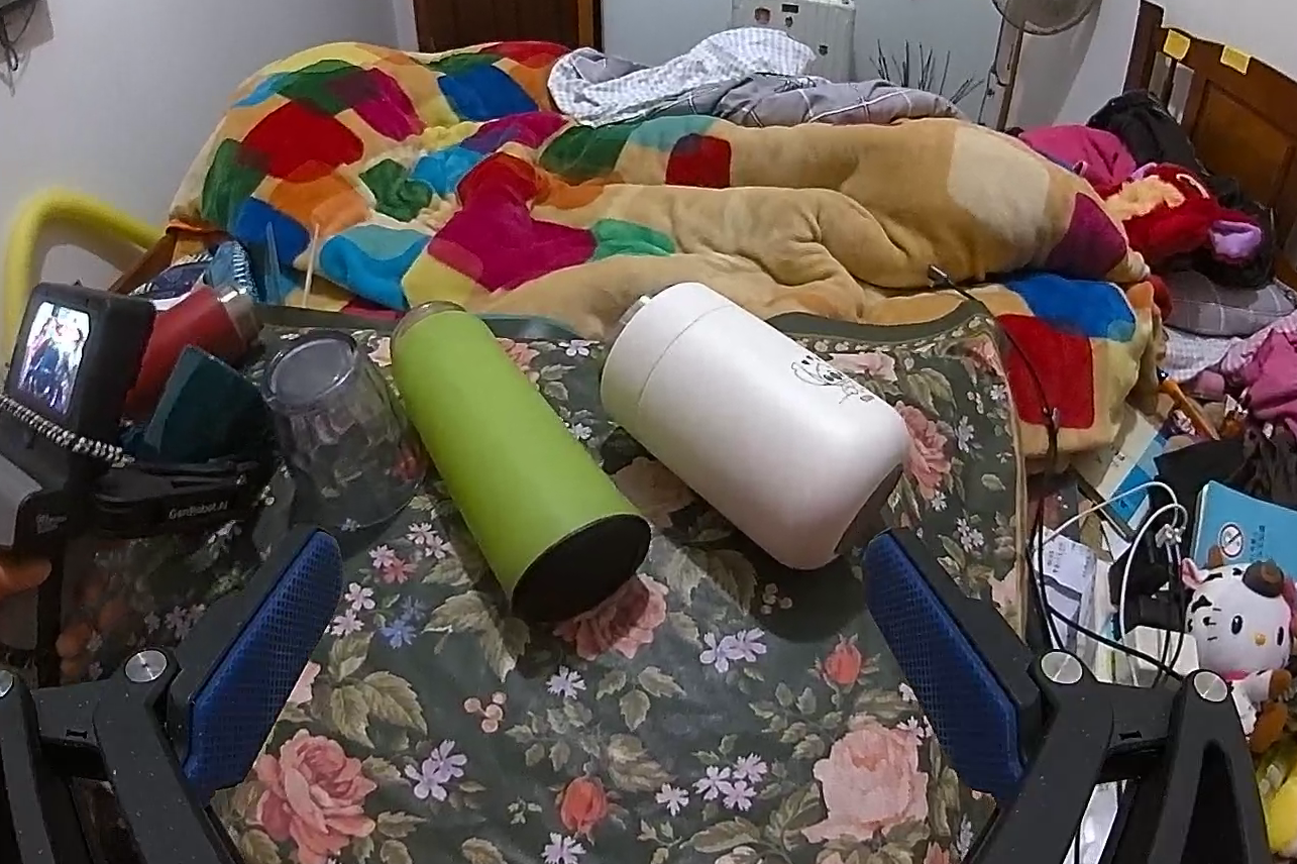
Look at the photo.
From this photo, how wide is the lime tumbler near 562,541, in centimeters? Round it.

approximately 6 centimeters

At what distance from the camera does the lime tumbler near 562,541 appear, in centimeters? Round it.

approximately 22 centimeters

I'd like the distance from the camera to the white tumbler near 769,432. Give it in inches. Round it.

approximately 9 inches

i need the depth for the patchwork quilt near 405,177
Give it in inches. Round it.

approximately 31 inches

